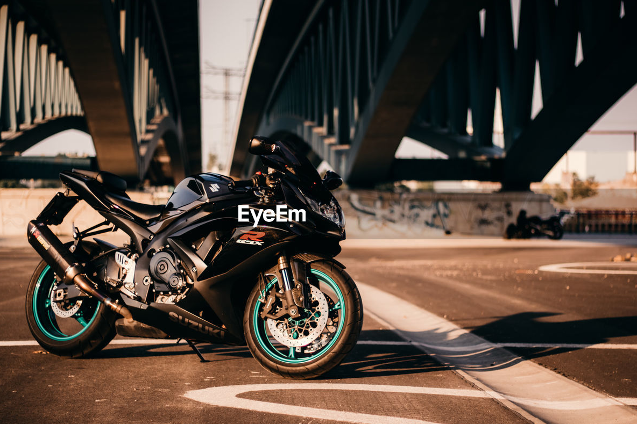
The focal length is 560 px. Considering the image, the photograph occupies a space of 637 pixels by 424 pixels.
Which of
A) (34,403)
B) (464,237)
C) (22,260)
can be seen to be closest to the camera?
(34,403)

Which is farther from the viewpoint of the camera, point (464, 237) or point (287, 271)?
point (464, 237)

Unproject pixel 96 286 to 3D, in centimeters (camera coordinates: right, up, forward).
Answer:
(-157, -52, 395)

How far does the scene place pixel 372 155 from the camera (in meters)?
21.6

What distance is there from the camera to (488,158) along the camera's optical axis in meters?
24.3

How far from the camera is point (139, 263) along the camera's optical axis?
12.7 ft

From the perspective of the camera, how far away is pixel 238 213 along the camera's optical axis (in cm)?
364

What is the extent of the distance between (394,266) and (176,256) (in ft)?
28.8

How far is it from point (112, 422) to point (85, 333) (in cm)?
139

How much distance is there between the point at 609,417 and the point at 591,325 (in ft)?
9.72

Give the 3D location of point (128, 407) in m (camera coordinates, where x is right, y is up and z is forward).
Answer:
(-1.06, -1.09, 3.12)

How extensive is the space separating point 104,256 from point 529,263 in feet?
36.3

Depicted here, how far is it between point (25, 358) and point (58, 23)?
14.3 metres

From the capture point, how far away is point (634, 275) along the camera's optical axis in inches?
403

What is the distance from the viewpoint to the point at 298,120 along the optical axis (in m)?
32.2

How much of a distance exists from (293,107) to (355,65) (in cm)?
1489

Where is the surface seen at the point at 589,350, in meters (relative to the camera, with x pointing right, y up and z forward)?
(2.26, -1.16, 4.61)

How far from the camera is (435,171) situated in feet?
84.1

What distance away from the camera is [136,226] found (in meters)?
4.02

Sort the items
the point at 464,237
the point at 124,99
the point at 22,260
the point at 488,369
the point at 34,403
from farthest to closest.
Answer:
the point at 464,237 > the point at 124,99 > the point at 22,260 > the point at 488,369 > the point at 34,403

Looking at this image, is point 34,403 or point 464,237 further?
point 464,237

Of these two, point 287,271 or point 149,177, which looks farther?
point 149,177

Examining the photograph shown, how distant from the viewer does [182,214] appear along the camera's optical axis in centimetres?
383
